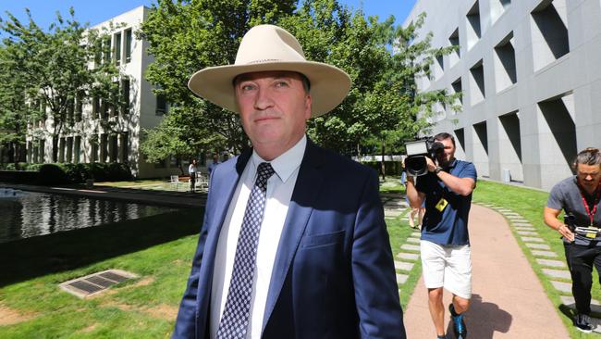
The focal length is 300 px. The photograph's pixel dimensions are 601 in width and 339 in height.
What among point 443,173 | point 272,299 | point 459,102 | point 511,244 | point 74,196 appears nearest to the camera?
point 272,299

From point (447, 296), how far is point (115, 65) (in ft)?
108

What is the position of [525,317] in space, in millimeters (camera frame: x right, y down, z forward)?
(2915, 1910, 3852)

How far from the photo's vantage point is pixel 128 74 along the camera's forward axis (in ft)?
93.0

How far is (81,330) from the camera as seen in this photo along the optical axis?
3506 mm

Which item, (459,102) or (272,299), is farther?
(459,102)

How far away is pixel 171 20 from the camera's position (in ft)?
45.5

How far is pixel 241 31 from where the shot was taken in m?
13.5

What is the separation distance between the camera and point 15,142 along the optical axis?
108ft

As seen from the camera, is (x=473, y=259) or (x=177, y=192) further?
(x=177, y=192)

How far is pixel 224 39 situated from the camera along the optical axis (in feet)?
41.7

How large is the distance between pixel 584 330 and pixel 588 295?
1.35ft

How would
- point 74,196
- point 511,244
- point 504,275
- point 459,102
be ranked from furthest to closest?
point 459,102 → point 74,196 → point 511,244 → point 504,275

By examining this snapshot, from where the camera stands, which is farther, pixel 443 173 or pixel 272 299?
pixel 443 173

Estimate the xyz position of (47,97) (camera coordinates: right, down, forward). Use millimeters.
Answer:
(-21440, -6075, 25219)

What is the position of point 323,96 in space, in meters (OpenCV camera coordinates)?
(0.16, -0.50, 2.06)

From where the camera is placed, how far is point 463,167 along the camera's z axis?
346 centimetres

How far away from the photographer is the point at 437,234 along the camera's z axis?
10.9 ft

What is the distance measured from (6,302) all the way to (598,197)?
778 centimetres

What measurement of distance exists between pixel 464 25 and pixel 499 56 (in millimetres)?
6530

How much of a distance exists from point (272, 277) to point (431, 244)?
101 inches

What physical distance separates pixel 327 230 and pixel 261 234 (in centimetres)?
40

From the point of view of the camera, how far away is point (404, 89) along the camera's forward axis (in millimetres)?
23828
